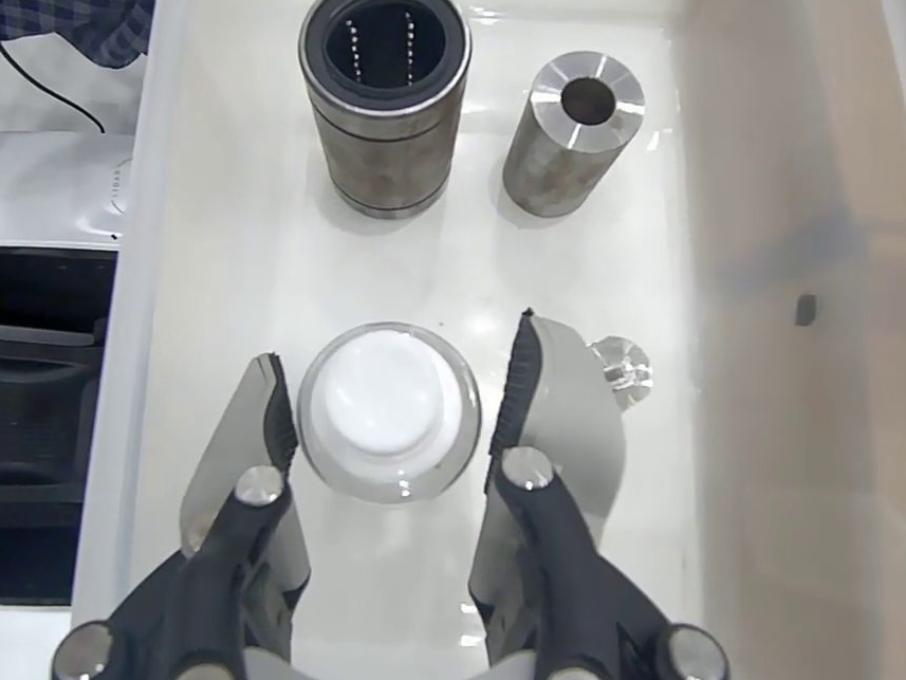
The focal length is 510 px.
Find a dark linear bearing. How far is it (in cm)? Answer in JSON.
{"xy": [385, 104], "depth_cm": 14.4}
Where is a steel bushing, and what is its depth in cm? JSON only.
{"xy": [572, 130], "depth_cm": 16.5}
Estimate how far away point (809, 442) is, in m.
0.146
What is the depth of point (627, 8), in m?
0.222
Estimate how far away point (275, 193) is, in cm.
21.3
